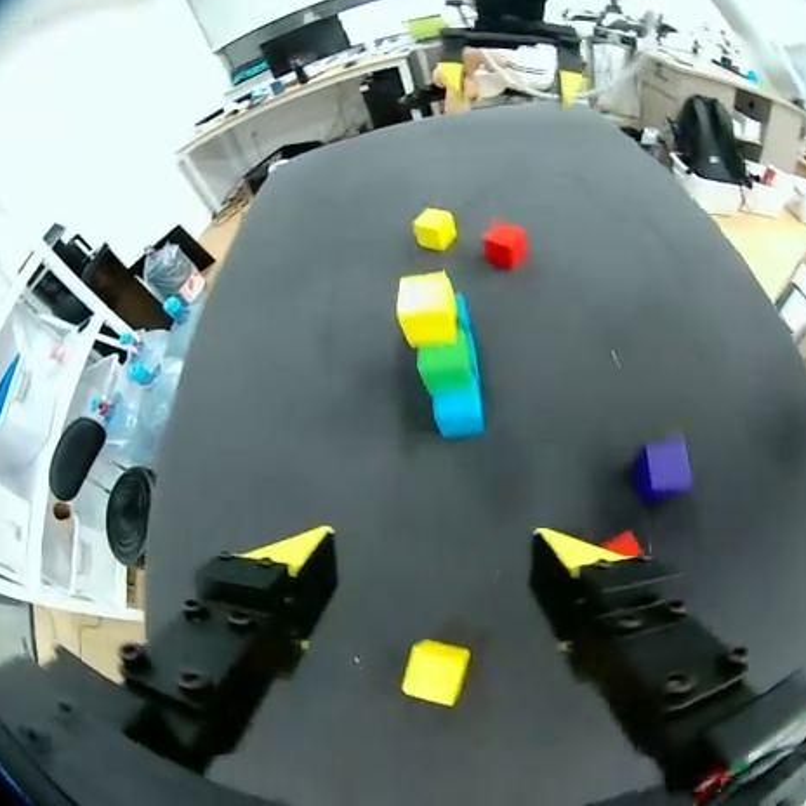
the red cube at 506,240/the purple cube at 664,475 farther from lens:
The red cube
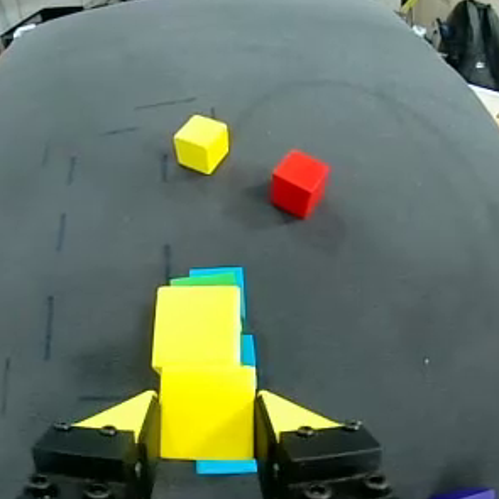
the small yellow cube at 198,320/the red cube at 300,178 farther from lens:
The red cube
